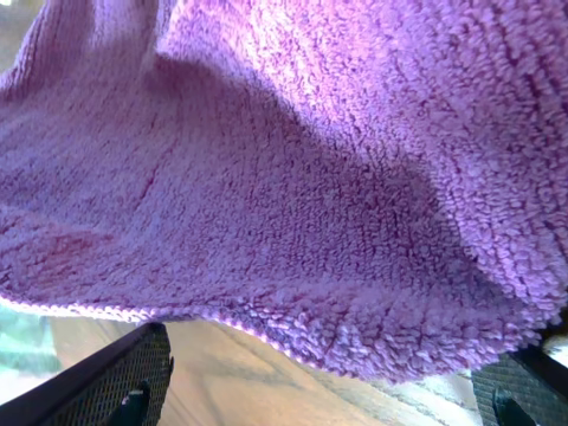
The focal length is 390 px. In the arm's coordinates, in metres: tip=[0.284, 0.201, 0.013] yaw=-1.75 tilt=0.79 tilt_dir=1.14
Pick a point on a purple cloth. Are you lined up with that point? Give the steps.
Purple cloth: pixel (317, 173)
Spot straight below the gripper: (383, 312)
Offset right in the image ≈ -0.023 m
Offset up in the image ≈ 0.039 m
Image right, in the arm's axes = (cos(yaw), sin(yaw)) = (cos(-1.75), sin(-1.75)) = (-0.178, -0.984)
Image up, in the arm's axes = (-sin(yaw), cos(yaw)) = (0.984, -0.178)
Move = offset right × image right + offset up × image up = -0.023 × (-0.178, -0.984) + 0.039 × (0.984, -0.178) = (0.042, 0.016) m
Goal = tip + move = (0.284, 0.201) + (0.042, 0.016) = (0.326, 0.217) m
Length of the move = √(0.042² + 0.016²) = 0.045 m
Lined up (within 0.02 m)? 0.045 ≥ 0.02, so no
